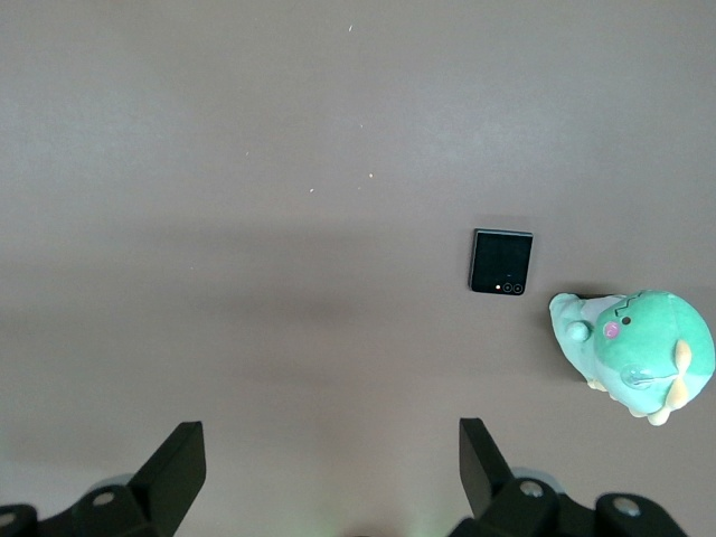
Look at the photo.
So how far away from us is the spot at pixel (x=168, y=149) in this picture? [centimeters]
about 58.3cm
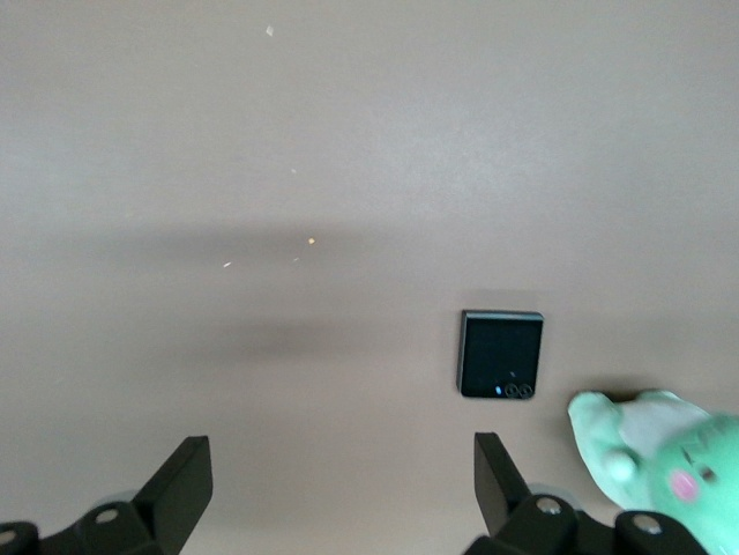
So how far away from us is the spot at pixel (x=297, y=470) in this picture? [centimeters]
about 44.6cm
